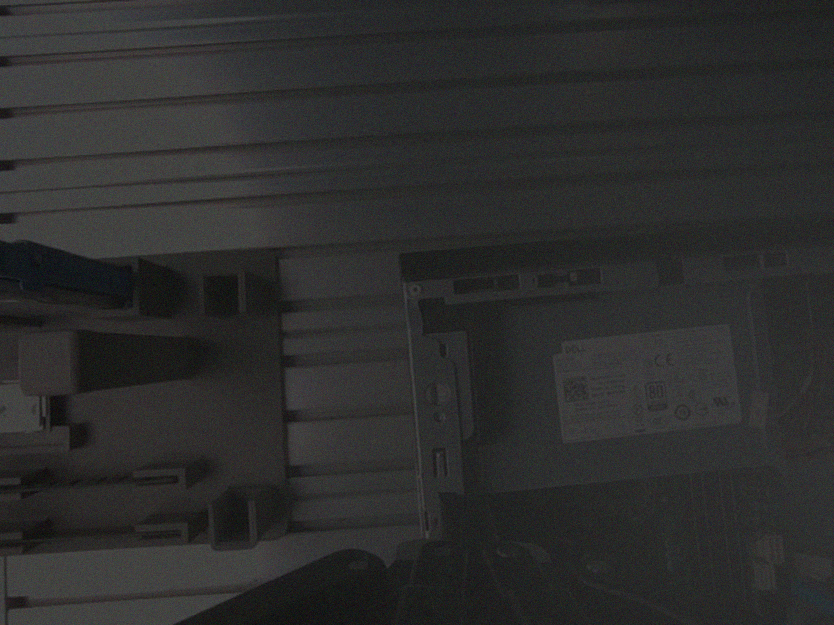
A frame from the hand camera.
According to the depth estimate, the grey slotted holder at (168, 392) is 36.4 centimetres from the camera.
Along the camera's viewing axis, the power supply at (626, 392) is 21.6 centimetres out.
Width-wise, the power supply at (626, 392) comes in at 7.8 centimetres.
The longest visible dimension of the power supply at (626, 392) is 11.6 centimetres.
